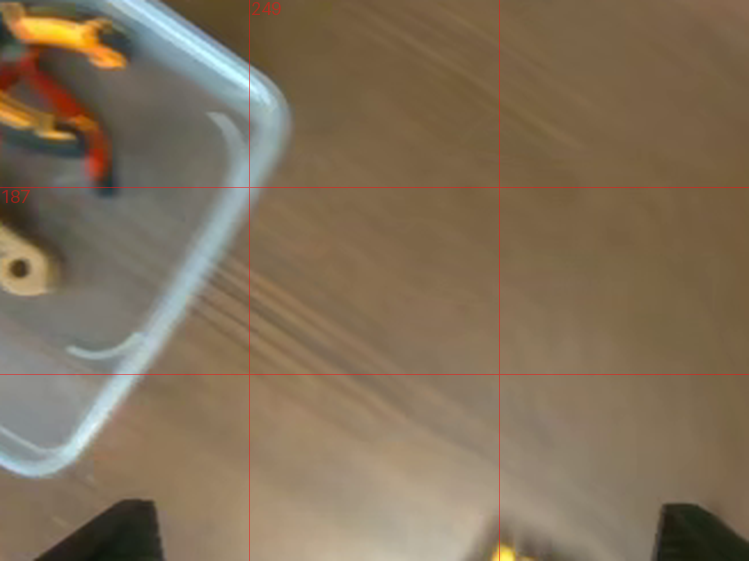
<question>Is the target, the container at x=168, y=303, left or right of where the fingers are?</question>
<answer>left</answer>
